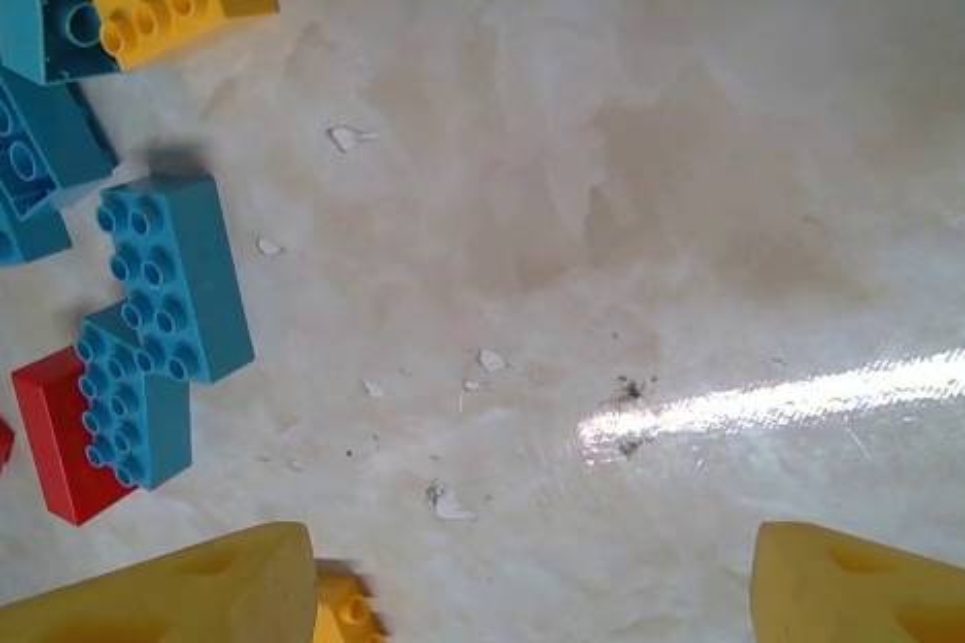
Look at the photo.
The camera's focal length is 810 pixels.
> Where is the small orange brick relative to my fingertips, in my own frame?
left 62 millimeters, down 161 millimeters, forward 126 millimeters
